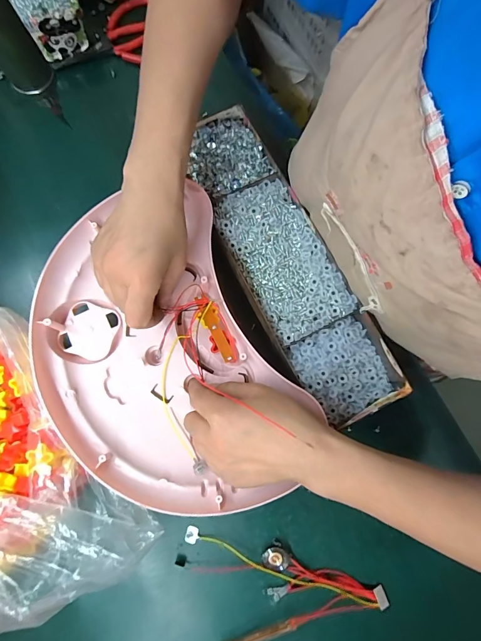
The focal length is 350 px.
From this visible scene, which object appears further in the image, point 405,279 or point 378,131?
point 405,279

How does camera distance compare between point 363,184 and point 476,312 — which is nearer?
point 476,312

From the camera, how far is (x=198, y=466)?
338 millimetres

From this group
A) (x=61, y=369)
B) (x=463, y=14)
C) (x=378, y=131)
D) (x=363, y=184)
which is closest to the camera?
(x=463, y=14)

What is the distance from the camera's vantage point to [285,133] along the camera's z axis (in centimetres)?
79.7

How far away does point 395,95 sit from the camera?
0.638 feet

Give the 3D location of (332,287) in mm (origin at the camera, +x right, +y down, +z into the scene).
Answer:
(100, -36, 378)

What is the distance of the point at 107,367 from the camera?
1.190ft

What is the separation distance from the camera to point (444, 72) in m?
0.178

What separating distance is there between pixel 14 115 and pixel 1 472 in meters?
0.501

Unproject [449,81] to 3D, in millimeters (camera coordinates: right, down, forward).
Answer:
(107, -122, 178)

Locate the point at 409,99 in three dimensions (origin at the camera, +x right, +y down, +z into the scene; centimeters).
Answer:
(9.0, -11.8, 18.5)

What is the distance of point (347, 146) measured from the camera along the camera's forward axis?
23.2 cm

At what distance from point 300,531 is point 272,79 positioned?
43.33 inches

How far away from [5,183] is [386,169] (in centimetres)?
57.0

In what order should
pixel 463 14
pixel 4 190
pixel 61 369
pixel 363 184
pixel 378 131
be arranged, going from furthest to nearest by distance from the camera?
pixel 4 190 > pixel 61 369 > pixel 363 184 > pixel 378 131 > pixel 463 14

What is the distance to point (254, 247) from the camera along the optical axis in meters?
0.394

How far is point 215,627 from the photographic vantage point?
0.349m

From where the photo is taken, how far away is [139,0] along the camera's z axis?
50.4cm

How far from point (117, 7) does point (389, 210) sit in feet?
1.758

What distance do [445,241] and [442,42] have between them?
0.324 ft

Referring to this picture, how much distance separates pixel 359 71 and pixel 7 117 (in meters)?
0.535

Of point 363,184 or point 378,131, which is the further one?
point 363,184
